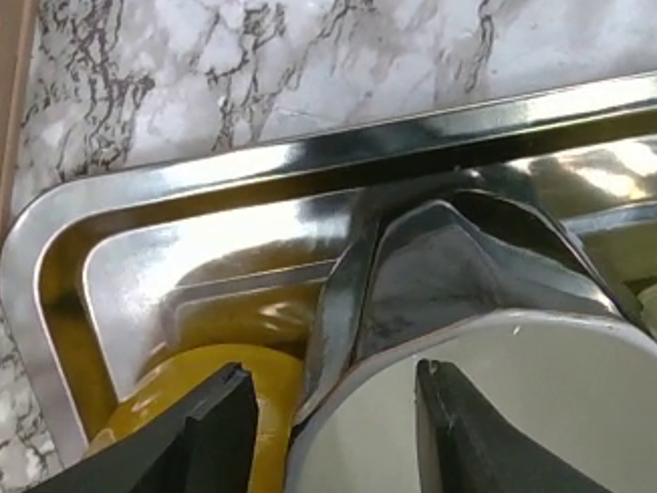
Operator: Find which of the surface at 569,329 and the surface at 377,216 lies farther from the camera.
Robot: The surface at 377,216.
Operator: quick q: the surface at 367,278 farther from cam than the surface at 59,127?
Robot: No.
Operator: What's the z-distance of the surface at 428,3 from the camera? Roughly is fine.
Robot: Approximately 216mm.
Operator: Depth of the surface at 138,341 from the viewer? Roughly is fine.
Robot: Approximately 250mm.
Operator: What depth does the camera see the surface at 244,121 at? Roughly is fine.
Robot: Approximately 229mm.
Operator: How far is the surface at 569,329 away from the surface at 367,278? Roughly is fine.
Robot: Approximately 54mm.
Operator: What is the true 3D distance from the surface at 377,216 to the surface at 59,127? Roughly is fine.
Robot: Approximately 95mm.
